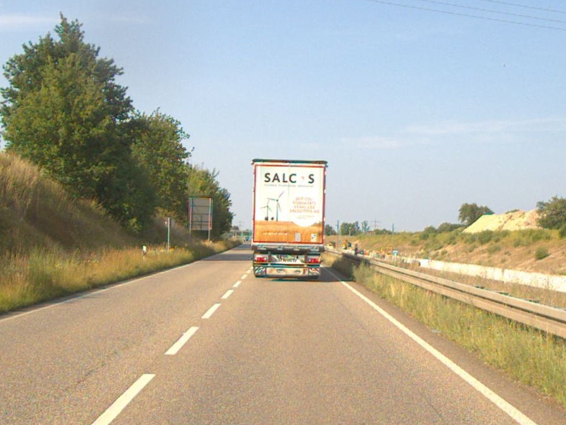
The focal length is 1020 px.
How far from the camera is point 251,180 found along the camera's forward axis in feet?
114

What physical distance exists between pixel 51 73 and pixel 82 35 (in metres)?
6.88

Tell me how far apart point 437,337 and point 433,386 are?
5744mm

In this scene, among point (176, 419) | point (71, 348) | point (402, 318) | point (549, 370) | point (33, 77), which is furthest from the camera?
point (33, 77)

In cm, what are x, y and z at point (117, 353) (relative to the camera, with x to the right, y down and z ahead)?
(-224, 182, 1391)

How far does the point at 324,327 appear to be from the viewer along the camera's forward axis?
1820 cm

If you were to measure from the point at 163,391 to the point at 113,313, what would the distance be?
10.9 metres

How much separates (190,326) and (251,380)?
6.65m

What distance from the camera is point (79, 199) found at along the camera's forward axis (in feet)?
204

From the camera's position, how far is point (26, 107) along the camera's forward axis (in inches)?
2388

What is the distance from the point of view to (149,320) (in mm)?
19345

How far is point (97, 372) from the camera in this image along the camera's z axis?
11.9 m

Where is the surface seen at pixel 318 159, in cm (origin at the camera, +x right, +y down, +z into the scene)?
(121, -171, 3506)

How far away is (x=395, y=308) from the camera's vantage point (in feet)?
76.4

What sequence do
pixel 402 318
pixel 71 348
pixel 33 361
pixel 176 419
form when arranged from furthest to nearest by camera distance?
pixel 402 318, pixel 71 348, pixel 33 361, pixel 176 419

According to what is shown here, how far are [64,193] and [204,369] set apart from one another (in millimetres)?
50700

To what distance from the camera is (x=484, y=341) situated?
13.7 metres

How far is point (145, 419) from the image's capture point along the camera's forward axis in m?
8.82

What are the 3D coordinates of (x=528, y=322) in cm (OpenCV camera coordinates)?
(316, 135, 1309)

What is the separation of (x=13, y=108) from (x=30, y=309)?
164 ft

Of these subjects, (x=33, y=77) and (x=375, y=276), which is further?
(x=33, y=77)

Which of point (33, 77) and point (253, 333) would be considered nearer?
point (253, 333)

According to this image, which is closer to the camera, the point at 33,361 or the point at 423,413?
the point at 423,413
